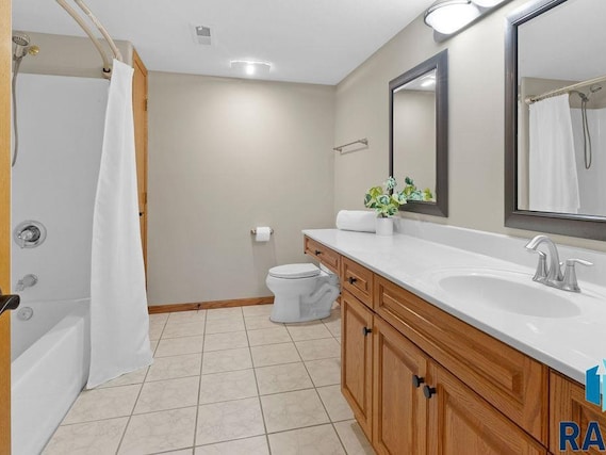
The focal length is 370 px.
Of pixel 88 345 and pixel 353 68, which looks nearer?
pixel 88 345

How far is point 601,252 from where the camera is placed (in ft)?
3.89

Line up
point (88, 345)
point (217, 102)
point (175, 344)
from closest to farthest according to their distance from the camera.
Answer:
point (88, 345) < point (175, 344) < point (217, 102)

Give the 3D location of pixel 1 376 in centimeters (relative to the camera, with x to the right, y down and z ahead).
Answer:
(-60, 30, 75)

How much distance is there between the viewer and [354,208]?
10.9 feet

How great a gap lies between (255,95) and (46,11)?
167 cm

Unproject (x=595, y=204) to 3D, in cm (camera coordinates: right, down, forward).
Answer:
(98, -8, 121)

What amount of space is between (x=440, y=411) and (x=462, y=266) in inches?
23.9

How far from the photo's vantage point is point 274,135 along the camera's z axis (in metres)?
3.63

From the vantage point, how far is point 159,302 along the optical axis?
346cm

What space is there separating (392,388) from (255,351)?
1509 mm

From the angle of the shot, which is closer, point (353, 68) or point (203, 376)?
point (203, 376)

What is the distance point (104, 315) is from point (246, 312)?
56.0 inches

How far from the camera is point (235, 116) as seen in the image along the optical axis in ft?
11.6

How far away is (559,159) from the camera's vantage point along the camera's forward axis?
1338 mm

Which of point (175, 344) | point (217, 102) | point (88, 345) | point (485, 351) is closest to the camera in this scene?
point (485, 351)

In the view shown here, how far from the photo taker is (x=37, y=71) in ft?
8.59

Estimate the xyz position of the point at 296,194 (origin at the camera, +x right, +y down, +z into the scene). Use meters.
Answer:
(-0.06, -0.33, 3.73)

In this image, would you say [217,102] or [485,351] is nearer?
[485,351]

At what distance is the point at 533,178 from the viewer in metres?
1.46

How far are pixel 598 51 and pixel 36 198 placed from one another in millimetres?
3104

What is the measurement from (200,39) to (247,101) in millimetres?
922

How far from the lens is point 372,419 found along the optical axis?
4.80ft
